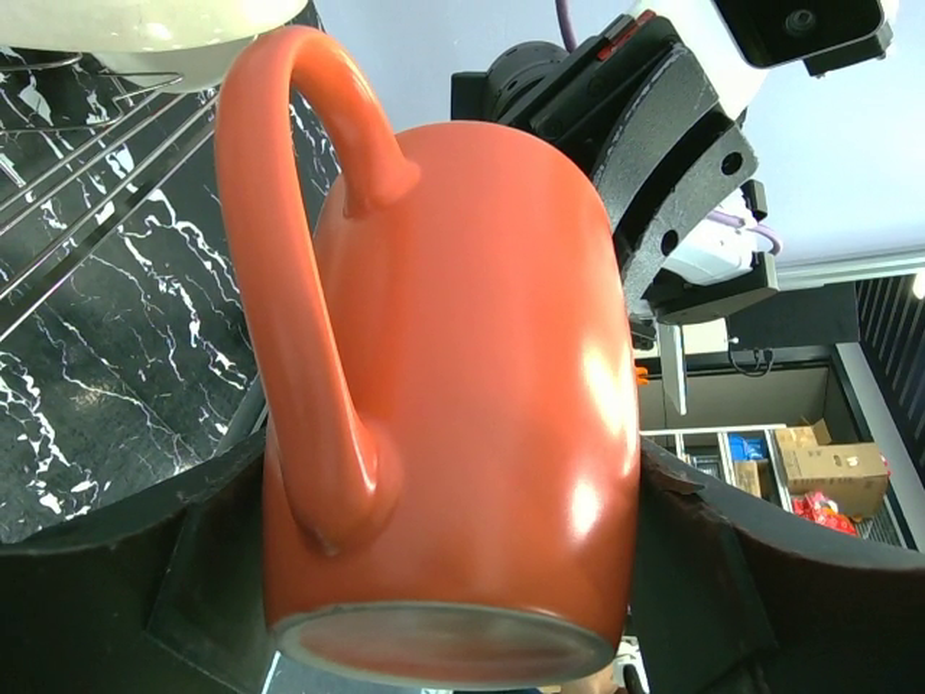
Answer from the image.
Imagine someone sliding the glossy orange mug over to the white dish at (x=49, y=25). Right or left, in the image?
left
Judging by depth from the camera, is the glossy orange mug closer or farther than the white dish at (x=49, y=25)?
closer
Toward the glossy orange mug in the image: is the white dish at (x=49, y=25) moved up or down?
down
